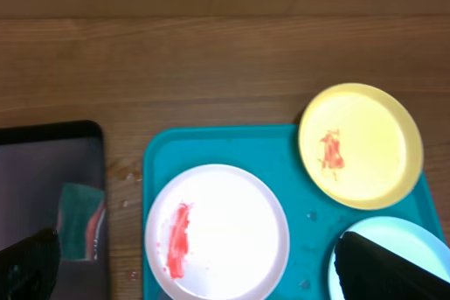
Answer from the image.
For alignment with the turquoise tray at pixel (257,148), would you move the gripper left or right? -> Right.
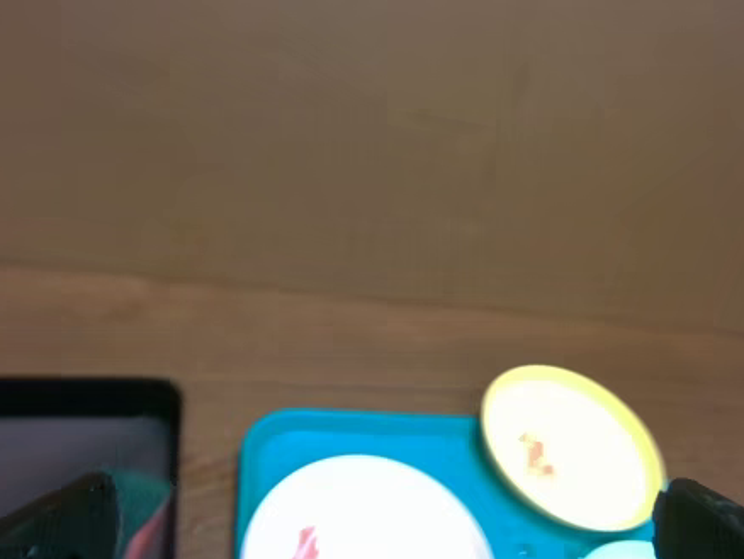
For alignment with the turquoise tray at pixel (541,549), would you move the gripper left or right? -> Right.
